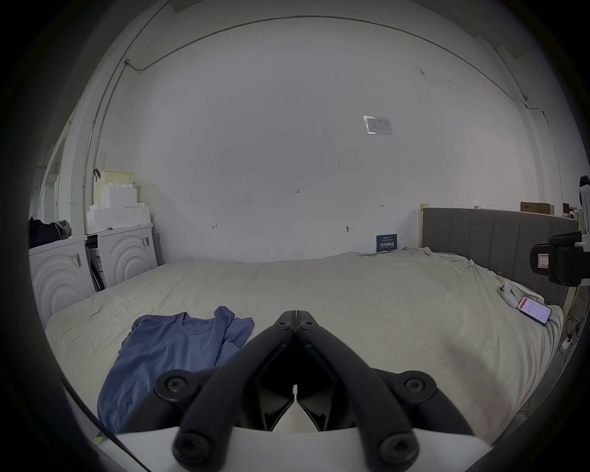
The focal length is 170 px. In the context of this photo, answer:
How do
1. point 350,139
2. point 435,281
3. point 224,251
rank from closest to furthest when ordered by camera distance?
point 435,281 → point 350,139 → point 224,251

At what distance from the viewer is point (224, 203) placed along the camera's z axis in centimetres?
121.3

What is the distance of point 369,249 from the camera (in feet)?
3.96

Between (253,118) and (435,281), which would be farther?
(253,118)

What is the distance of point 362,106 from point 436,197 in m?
0.95

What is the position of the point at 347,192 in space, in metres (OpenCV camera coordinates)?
(0.362, -0.306, 1.162)

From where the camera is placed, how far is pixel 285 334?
0.251 ft

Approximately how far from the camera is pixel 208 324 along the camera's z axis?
0.43 meters

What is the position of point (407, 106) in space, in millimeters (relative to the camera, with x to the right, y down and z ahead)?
(966, -1120, 1010)

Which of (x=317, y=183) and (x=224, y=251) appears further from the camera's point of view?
(x=224, y=251)

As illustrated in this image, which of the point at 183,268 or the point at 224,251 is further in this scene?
the point at 224,251

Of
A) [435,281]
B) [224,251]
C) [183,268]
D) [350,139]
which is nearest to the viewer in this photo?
[435,281]

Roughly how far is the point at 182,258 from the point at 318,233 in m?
1.15

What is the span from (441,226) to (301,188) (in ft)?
3.17

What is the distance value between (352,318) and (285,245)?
0.82 m

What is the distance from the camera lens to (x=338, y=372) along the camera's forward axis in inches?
1.93

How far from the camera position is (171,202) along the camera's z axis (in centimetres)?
123.1

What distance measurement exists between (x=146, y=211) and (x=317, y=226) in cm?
144.9

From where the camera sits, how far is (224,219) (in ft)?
4.03

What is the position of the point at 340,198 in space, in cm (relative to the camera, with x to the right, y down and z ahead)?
(31.3, -26.6, 116.9)

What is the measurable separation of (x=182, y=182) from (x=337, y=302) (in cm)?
141.8

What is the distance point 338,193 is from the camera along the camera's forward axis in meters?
1.17

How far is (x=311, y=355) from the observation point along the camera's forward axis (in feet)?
0.22
